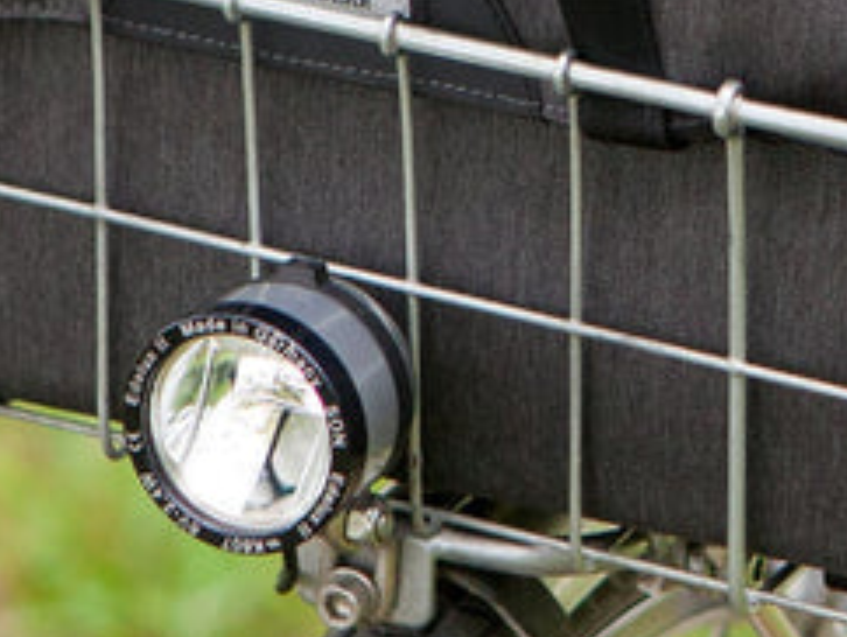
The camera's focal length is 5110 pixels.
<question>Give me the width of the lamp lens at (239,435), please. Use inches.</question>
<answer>1.8 in</answer>
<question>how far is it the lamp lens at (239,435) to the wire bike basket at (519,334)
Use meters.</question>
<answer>0.064 m</answer>
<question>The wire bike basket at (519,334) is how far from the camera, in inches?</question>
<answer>43.1 in</answer>
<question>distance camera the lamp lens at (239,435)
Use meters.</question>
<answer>1.082 m</answer>
